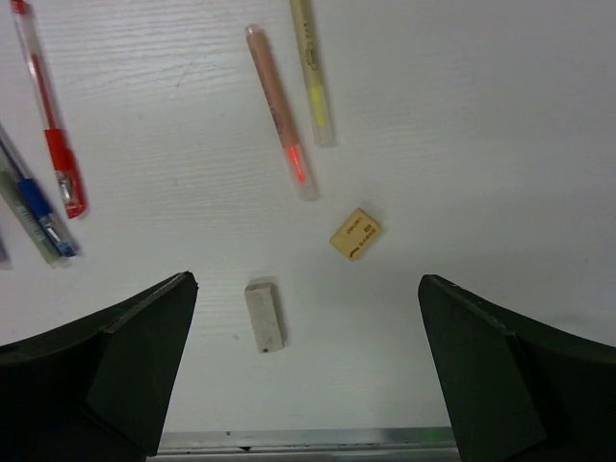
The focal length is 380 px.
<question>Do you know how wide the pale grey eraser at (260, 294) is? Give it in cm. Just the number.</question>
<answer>2.0</answer>
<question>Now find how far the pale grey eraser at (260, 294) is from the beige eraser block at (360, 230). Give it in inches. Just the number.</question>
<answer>3.5</answer>
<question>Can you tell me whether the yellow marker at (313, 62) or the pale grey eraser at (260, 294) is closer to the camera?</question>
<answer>yellow marker</answer>
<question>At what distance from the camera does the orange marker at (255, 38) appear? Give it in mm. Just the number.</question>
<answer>245</answer>
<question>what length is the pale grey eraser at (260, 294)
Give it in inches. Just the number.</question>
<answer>2.1</answer>
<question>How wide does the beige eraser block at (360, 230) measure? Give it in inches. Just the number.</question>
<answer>1.3</answer>
